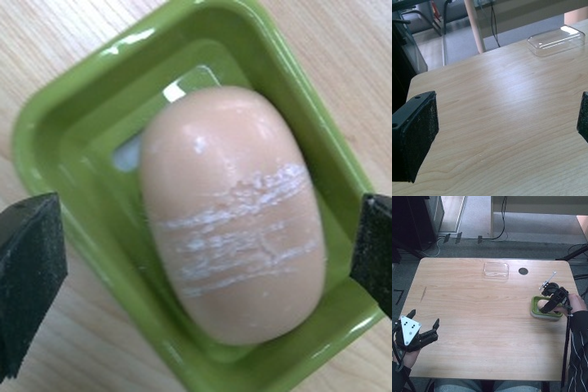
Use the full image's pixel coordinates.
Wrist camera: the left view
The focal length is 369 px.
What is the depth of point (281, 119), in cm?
12.5
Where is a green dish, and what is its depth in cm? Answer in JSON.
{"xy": [87, 127], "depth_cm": 13.1}
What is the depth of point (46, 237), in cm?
8.6
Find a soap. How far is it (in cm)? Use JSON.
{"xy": [232, 213], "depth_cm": 11.7}
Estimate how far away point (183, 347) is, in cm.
12.8
